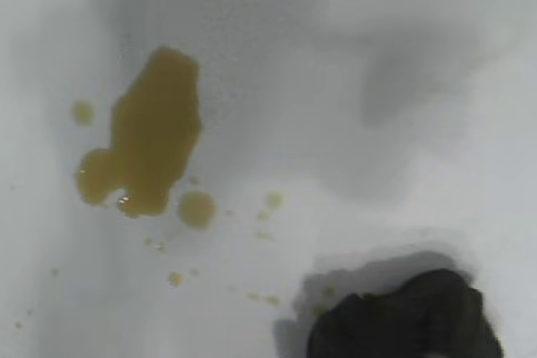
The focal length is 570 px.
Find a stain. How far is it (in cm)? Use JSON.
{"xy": [157, 125], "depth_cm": 25.0}
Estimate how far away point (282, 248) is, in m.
0.240
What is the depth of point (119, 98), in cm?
25.4
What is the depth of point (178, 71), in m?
0.241
